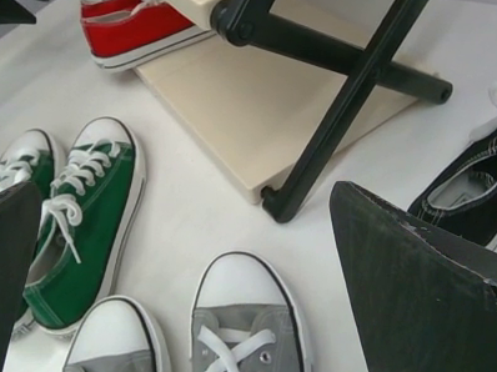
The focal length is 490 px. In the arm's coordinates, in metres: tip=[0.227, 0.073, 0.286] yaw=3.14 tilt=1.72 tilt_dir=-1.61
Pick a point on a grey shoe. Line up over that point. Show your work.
Grey shoe: pixel (116, 370)
Going straight down, the gripper lands: below the picture
Offset right in the picture ~ -0.110 m
Offset up in the picture ~ 0.050 m
Picture right, in the arm's axes = (cos(yaw), sin(yaw)) = (cos(3.14), sin(3.14)) = (-1.000, 0.002)
Picture up, in the arm's axes = (-sin(yaw), cos(yaw)) = (-0.002, -1.000)
Move = offset right * picture right + offset up * picture up = -0.110 * (-1.000, 0.002) + 0.050 * (-0.002, -1.000) = (0.110, -0.050) m
Goal = tip + move = (0.227, 0.073) + (0.110, -0.050) = (0.337, 0.023) m
Distance to move = sqrt(0.110**2 + (-0.050)**2) = 0.121 m
Lined up before the move (within 0.02 m)? 0.121 >= 0.02, so no
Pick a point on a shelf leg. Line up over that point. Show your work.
Shelf leg: pixel (284, 201)
Going straight down, the gripper lands: below the picture
Offset right in the picture ~ 0.029 m
Offset up in the picture ~ 0.189 m
Picture right, in the arm's axes = (cos(yaw), sin(yaw)) = (cos(3.14), sin(3.14)) = (-1.000, 0.002)
Picture up, in the arm's axes = (-sin(yaw), cos(yaw)) = (-0.002, -1.000)
Move = offset right * picture right + offset up * picture up = 0.029 * (-1.000, 0.002) + 0.189 * (-0.002, -1.000) = (-0.029, -0.189) m
Goal = tip + move = (0.227, 0.073) + (-0.029, -0.189) = (0.198, -0.116) m
Distance to move = sqrt((-0.029)**2 + (-0.189)**2) = 0.191 m
Lined up before the move (within 0.02 m)? 0.191 >= 0.02, so no
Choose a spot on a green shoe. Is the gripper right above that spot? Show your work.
Green shoe: pixel (89, 211)
Going straight down, the gripper lands: below the picture
Offset right in the picture ~ -0.150 m
Offset up in the picture ~ 0.195 m
Picture right, in the arm's axes = (cos(yaw), sin(yaw)) = (cos(3.14), sin(3.14)) = (-1.000, 0.002)
Picture up, in the arm's axes = (-sin(yaw), cos(yaw)) = (-0.002, -1.000)
Move = offset right * picture right + offset up * picture up = -0.150 * (-1.000, 0.002) + 0.195 * (-0.002, -1.000) = (0.150, -0.195) m
Goal = tip + move = (0.227, 0.073) + (0.150, -0.195) = (0.377, -0.122) m
Distance to move = sqrt(0.150**2 + (-0.195)**2) = 0.246 m
Lined up (within 0.02 m)? 0.246 >= 0.02, so no
